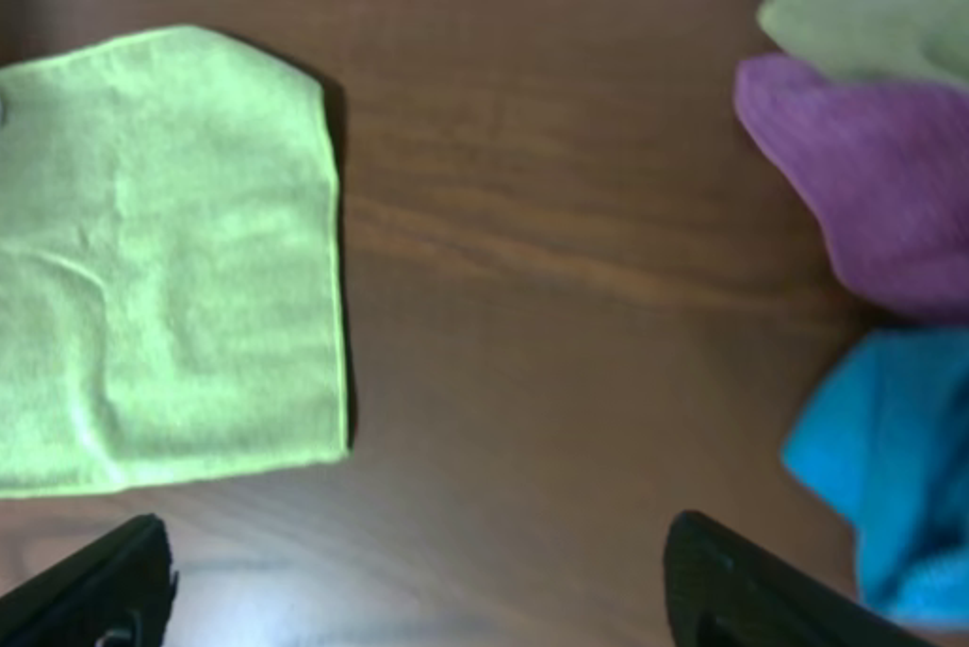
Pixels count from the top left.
How should the gripper move sideways to line up with the blue cloth at (x=902, y=444): to the left or to the right?
A. left
B. right
Answer: B. right
In the wrist camera image, does the light green cloth at (x=127, y=355) need to be moved right or left to be at the blue cloth at (x=902, y=444)?
A. left
B. right
Answer: B. right
With respect to the camera, is the blue cloth at (x=902, y=444) moved farther or closer when it's brought to the light green cloth at (x=127, y=355)?
A. closer
B. farther
Answer: B. farther
